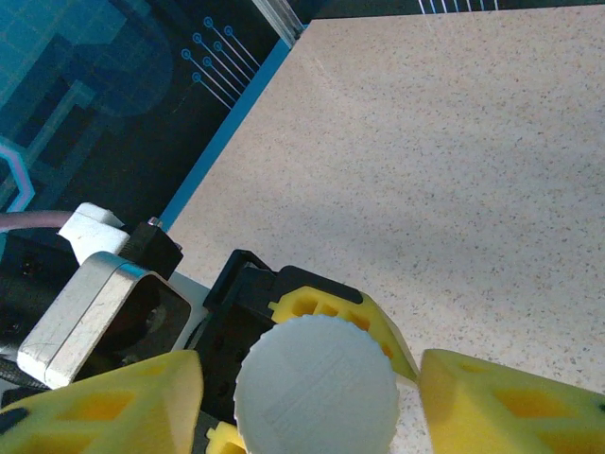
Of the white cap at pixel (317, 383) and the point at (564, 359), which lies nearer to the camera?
The white cap at pixel (317, 383) is nearer the lens.
